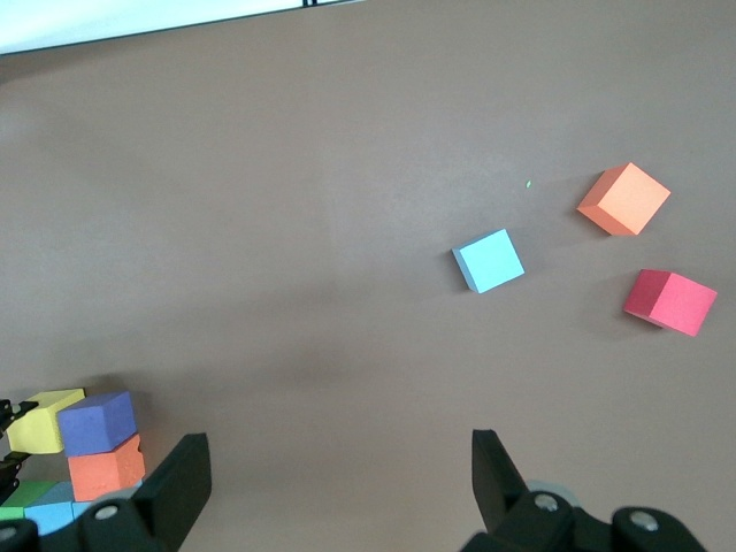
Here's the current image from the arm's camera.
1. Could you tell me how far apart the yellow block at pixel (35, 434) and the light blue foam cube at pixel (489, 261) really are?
600 mm.
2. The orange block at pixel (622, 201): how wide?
77 mm.
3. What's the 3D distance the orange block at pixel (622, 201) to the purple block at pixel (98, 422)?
688 mm.
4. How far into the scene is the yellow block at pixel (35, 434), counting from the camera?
553 mm.
